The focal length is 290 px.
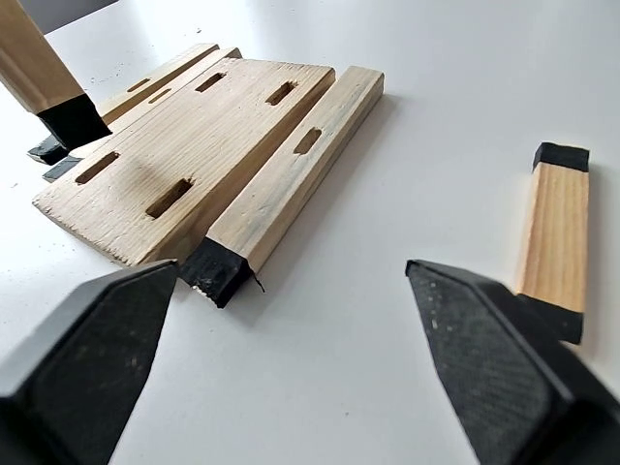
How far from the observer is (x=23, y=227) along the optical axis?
0.231 m

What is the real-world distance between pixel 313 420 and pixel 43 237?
235mm

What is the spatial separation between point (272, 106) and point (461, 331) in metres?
0.218

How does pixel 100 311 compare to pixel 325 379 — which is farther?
pixel 325 379

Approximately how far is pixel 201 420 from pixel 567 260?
0.178 metres

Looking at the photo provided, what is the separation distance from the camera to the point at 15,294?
192 mm

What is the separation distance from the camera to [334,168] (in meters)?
0.211

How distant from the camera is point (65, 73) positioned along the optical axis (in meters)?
0.188

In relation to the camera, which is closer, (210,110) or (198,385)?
(198,385)

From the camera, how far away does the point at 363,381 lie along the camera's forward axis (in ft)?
0.426

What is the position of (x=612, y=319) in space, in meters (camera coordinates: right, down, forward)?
(0.129, 0.029, 0.120)

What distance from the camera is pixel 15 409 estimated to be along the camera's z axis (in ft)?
0.150

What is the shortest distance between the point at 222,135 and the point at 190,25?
0.379m

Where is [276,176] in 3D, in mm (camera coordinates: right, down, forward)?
(-17, -46, 184)

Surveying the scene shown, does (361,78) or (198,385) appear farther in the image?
(361,78)

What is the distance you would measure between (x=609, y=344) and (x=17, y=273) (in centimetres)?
33.2

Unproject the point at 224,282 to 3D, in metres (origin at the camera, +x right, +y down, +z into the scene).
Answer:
(-0.040, 0.017, 0.149)

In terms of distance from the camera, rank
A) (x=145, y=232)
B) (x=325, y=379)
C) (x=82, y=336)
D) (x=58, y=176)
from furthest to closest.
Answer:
(x=58, y=176) → (x=145, y=232) → (x=325, y=379) → (x=82, y=336)

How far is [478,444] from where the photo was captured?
0.064 meters

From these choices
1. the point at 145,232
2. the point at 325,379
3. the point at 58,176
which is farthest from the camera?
the point at 58,176

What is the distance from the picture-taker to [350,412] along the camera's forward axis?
0.407 feet

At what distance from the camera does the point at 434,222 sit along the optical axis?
17.1 centimetres
